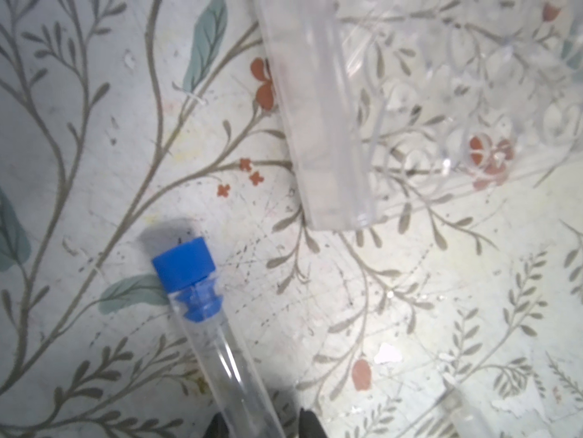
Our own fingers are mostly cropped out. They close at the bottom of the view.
Question: How big a vertical shift, in the tool frame, aims the gripper at the blue plastic lid? Roughly is fine.
Answer: In tool coordinates, the vertical delta from the gripper's pointing axis to the blue plastic lid is 5cm up.

Question: To grab the blue plastic lid, do I steer left or right?
Answer: Measured against the claw, the blue plastic lid lies left.

